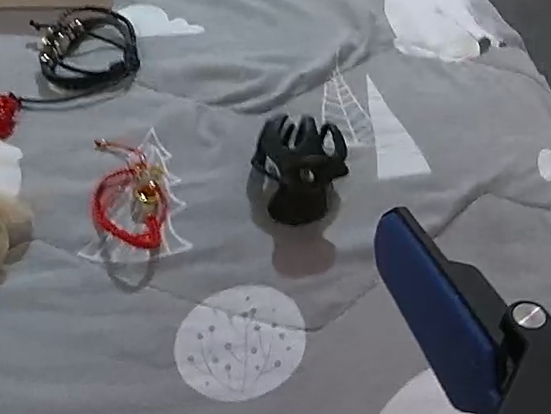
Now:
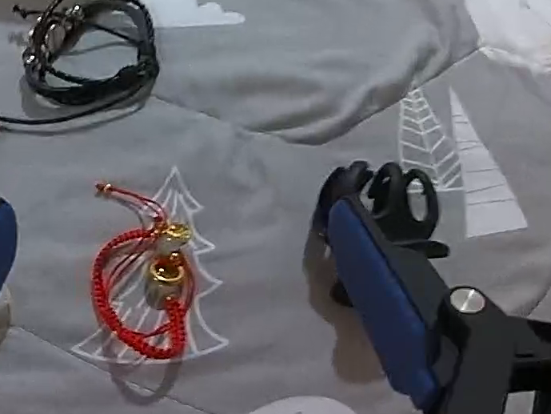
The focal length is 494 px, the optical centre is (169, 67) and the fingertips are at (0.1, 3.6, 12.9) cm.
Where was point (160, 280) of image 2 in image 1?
[142, 201]
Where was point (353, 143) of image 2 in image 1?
[286, 112]
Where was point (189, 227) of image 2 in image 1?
[163, 168]
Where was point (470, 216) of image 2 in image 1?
[380, 164]
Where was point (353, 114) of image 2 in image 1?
[286, 93]
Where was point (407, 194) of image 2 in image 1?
[322, 142]
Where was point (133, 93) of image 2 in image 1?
[121, 80]
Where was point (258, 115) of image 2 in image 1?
[214, 94]
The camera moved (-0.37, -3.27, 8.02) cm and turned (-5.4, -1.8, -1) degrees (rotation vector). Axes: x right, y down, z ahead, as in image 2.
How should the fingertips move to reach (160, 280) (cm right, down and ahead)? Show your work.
In image 1: (142, 201)
Lens distortion: too large to triangulate
Depth ≈ 16.4 cm
Right of the camera ≈ -0.3 cm
Down from the camera ≈ 7.6 cm
From the fingertips = (right, down, depth) − fingertips = (-0.3, 7.6, 16.4) − (0.1, 3.6, 12.9) = (-0.4, 4.0, 3.5) cm
Would closing now pinch that exact spot? no
